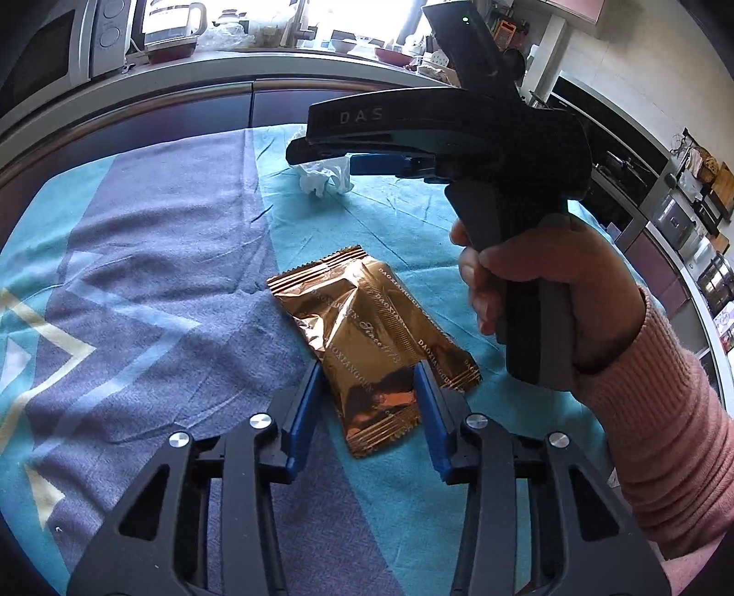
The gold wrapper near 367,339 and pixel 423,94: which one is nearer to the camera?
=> pixel 423,94
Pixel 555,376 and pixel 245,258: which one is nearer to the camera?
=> pixel 555,376
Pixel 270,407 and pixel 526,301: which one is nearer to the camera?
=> pixel 270,407
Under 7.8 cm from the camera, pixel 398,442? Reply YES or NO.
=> NO.
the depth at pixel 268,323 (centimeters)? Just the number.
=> 13.5
